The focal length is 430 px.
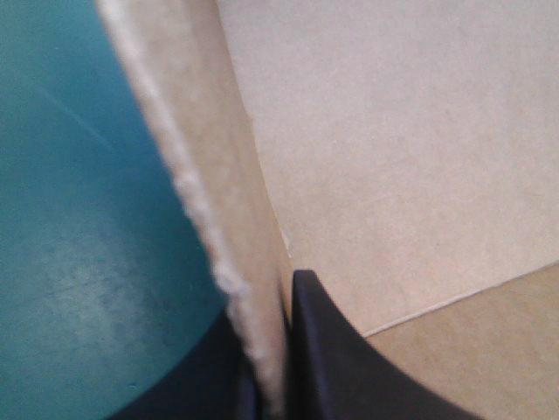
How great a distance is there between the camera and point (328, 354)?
3.00 inches

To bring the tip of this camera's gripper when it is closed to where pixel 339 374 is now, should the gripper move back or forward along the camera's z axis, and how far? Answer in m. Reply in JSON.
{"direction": "back", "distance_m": 0.050}

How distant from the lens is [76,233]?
19.4 cm

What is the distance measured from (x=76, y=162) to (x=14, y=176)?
27mm

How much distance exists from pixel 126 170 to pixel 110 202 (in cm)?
1.6

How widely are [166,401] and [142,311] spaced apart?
150mm

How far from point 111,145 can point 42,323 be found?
88 millimetres

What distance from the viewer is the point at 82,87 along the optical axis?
18.4cm

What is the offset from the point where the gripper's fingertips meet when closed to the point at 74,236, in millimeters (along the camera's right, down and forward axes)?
(-91, -10, 74)

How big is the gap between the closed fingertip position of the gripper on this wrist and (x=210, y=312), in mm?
94

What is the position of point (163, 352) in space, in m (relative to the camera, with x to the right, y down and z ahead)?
(-0.053, 0.077, 0.205)

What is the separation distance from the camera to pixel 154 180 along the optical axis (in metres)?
0.193

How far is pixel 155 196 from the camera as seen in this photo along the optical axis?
0.636ft

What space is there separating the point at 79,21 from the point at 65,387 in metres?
0.165

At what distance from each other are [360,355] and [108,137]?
0.151 meters

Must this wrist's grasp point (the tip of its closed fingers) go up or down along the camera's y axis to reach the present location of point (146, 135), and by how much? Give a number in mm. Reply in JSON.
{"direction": "up", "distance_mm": 55}

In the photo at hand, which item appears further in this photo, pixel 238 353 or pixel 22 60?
pixel 22 60

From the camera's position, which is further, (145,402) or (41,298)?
(41,298)

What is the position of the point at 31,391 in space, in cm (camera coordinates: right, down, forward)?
(-11.4, 9.5, 20.4)

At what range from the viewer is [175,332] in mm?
204

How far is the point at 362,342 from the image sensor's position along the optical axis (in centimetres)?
8.1

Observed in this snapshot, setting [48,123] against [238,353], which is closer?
[238,353]

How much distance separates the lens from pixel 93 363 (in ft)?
0.669

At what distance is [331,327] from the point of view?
3.37 inches

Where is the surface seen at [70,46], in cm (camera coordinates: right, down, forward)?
(-8.5, -5.9, 18.1)
